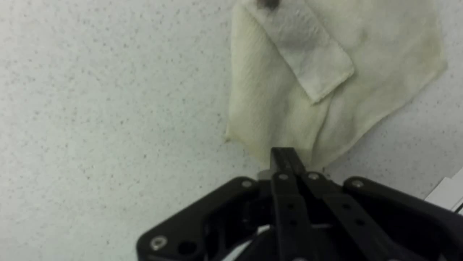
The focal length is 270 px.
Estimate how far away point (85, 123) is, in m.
0.211
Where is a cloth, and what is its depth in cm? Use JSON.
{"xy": [336, 59], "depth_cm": 18.6}
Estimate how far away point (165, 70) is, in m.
0.197
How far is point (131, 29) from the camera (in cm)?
18.5
